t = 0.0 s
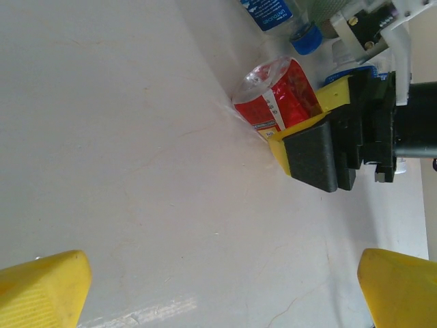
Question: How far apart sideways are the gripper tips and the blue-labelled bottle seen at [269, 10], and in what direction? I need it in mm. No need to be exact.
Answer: right by 46 millimeters

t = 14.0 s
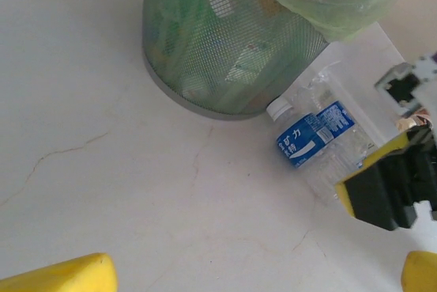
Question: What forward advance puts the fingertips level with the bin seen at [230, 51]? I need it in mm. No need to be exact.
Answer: approx. 243 millimeters

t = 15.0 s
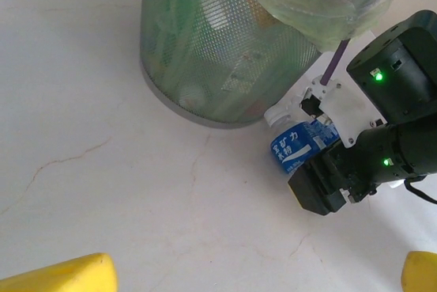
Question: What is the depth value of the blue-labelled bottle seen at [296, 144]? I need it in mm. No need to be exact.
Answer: approx. 394 millimeters

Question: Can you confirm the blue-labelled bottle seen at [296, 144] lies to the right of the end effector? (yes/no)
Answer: yes

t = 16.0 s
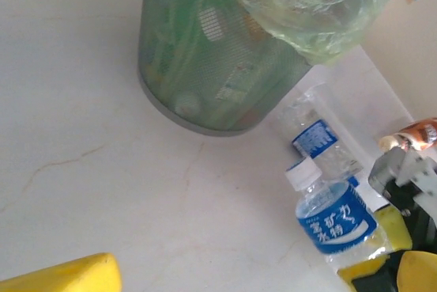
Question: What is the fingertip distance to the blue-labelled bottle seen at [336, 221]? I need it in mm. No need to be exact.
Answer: approx. 199 millimeters

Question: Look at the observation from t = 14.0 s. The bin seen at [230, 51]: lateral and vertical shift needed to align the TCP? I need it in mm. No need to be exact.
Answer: left by 26 millimeters; up by 30 millimeters

